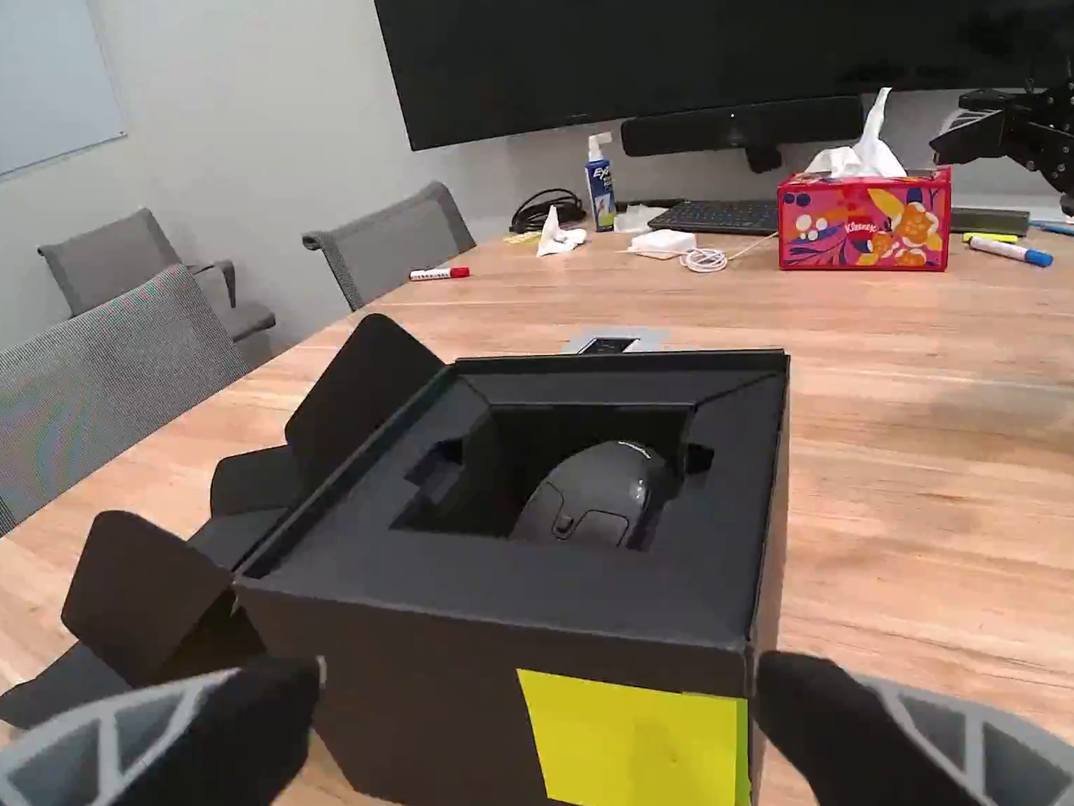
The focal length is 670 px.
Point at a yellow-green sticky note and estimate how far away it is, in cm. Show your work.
Location: (629, 753)
Endpoints: (534, 743), (745, 771)
Span in the image = sqrt((745 - 534)^2 + (771 - 743)^2) = 213 px
Physical span: about 7.9 cm
Distance = focal length * physical span / span in the image = 670 * 7.9 / 213 = 24.8 cm
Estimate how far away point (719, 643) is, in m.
0.202
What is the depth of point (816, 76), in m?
1.104
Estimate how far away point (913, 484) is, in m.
0.492
